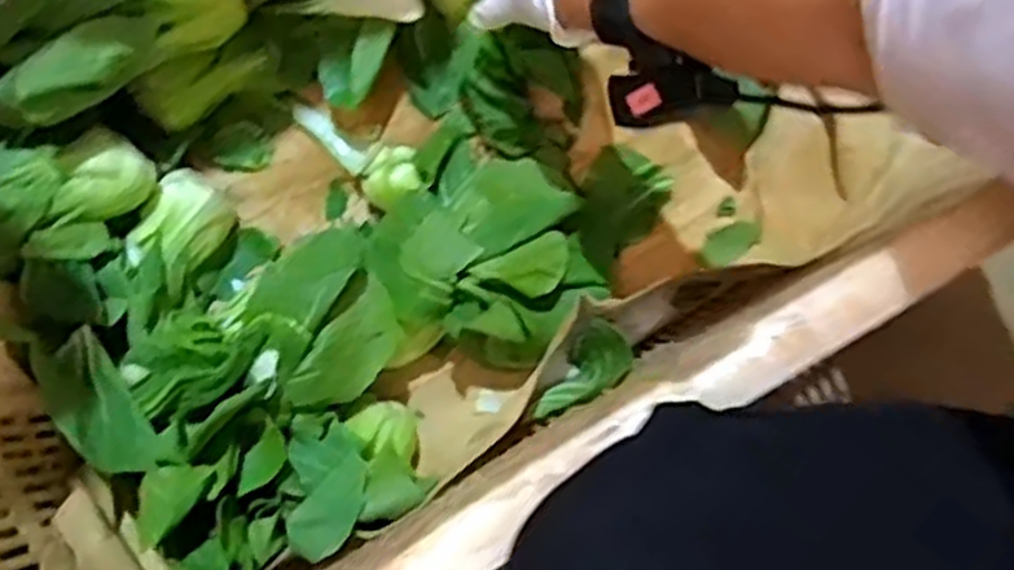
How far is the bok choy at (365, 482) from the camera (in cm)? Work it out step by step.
Edge pixels: (404, 405), (297, 558)
Actual size: about 11.6 cm
Size in the image = sqrt((404 - 297)^2 + (558 - 405)^2) = 187 px
Focal length: about 940 px
Distance from the camera = focal length * actual size / size in the image = 940 * 11.6 / 187 = 58.3 cm
